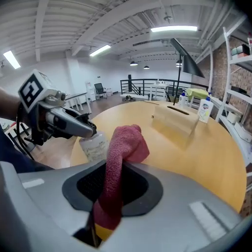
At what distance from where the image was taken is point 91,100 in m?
3.80

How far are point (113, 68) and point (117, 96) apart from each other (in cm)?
205.0

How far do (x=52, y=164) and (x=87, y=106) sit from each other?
8.947 ft

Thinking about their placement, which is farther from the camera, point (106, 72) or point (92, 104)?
point (106, 72)

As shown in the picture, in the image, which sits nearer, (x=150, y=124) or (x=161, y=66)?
(x=150, y=124)

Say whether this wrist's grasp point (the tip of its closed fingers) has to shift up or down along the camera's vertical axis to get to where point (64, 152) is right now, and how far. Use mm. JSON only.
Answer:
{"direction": "down", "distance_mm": 485}

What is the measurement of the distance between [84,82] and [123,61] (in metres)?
3.57

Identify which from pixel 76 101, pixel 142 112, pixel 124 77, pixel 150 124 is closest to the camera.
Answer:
pixel 150 124

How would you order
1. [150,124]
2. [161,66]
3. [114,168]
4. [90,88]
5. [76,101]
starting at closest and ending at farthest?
[114,168]
[150,124]
[76,101]
[90,88]
[161,66]

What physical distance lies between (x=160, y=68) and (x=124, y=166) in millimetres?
6204

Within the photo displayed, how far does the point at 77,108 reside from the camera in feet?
9.61

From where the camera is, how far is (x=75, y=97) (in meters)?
1.82

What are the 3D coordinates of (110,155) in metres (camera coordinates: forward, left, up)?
(0.093, 0.019, -0.040)

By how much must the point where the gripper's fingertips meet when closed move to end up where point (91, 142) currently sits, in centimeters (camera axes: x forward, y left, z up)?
(3.3, 4.6, 1.5)

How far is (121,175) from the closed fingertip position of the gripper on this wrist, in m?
0.03

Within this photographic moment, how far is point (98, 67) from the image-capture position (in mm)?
3449

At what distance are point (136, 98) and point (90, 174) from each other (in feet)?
12.66

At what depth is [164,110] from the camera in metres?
0.40

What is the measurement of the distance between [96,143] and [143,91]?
3957 mm

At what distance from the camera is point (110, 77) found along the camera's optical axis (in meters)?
4.30

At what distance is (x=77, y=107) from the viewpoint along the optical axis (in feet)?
9.36

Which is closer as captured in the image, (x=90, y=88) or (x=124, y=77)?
(x=90, y=88)

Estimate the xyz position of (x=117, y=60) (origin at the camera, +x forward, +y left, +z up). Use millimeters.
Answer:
(4167, 457, 4577)

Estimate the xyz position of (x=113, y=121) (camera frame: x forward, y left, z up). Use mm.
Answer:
(466, 79, 30)

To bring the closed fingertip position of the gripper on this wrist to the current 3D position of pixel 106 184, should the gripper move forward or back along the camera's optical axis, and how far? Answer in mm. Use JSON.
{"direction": "back", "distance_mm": 29}

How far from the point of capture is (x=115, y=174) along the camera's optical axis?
0.262 ft

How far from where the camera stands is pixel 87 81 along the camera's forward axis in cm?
330.0
